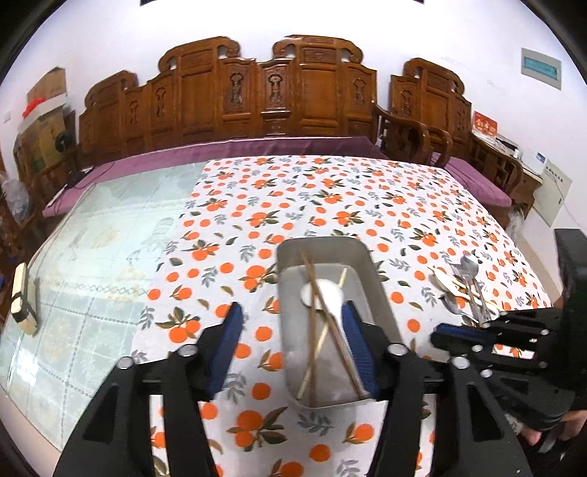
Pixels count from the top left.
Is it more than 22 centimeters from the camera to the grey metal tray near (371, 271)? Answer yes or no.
Yes.
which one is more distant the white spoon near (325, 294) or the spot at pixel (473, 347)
white spoon near (325, 294)
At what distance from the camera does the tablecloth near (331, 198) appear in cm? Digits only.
47.3
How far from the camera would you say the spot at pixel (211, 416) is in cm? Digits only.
17.9
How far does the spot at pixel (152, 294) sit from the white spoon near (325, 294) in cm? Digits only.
25.0
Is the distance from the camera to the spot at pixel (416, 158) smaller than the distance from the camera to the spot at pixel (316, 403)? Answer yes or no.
No.
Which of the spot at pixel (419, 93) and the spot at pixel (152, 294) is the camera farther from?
spot at pixel (419, 93)
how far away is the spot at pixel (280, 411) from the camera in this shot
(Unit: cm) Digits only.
19.0
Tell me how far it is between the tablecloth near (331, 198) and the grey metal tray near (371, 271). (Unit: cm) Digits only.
23.9
